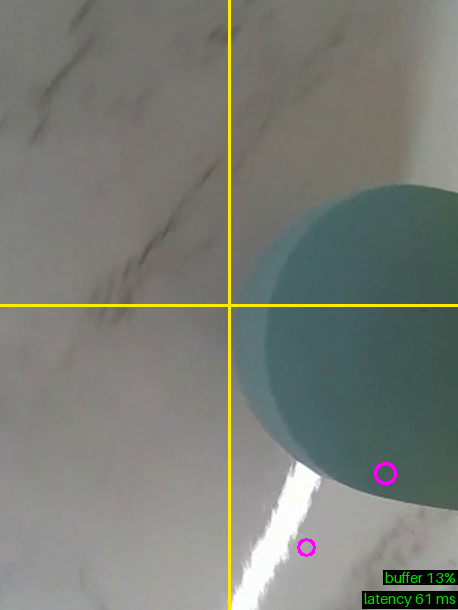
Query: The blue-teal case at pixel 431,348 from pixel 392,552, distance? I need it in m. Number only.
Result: 0.063
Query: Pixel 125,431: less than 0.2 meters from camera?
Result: yes
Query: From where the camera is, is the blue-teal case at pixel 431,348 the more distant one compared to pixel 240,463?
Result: no
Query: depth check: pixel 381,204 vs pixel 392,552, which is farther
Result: pixel 392,552
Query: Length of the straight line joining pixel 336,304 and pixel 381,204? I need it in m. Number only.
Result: 0.015
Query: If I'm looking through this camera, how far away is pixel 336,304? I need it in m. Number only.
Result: 0.076
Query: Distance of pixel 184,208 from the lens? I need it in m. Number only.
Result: 0.098
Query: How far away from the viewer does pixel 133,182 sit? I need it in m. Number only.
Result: 0.095
